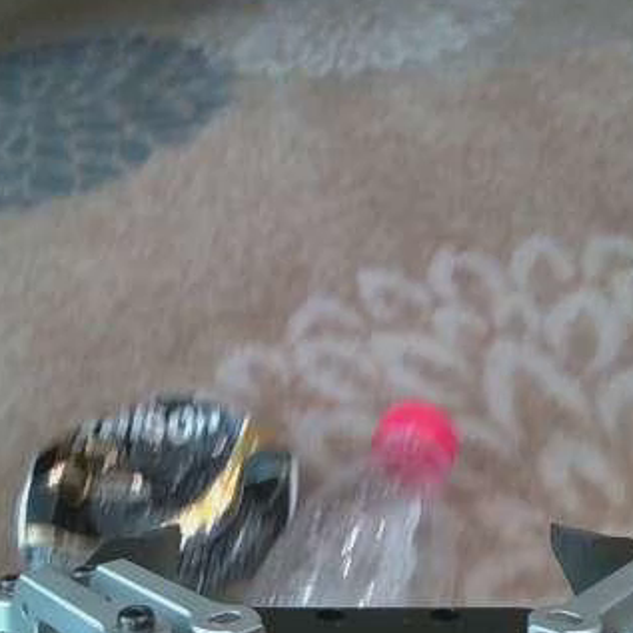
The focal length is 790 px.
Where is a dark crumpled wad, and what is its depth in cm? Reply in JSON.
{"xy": [144, 472], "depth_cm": 30.0}
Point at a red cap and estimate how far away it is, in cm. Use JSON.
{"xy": [416, 438], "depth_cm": 29.3}
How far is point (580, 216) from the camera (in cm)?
46.3
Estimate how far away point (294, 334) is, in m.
0.41
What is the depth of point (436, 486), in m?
0.30
